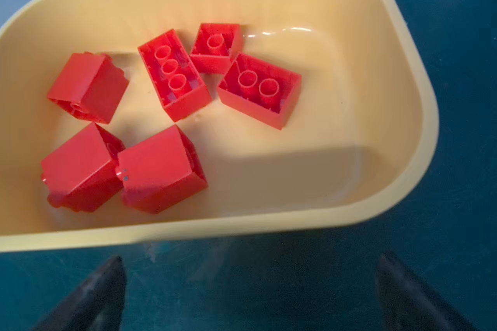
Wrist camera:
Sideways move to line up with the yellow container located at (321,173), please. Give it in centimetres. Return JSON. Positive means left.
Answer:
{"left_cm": -5.1}
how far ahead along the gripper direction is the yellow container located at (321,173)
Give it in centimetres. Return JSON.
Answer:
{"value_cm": 7.7}
